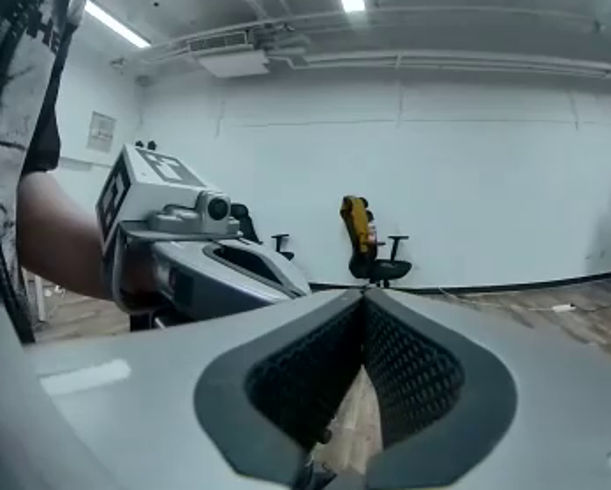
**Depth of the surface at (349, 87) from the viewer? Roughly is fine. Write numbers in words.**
Ten feet.

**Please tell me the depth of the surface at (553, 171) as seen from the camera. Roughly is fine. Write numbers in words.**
Eight feet.

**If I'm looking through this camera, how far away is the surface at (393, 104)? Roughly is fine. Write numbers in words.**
Ten feet.

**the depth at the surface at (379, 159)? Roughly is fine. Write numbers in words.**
Ten feet.

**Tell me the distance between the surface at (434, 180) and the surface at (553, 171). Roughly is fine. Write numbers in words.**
Five feet.

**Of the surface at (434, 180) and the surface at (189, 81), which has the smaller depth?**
The surface at (434, 180).

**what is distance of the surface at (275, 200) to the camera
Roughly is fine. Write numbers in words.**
Twelve feet.

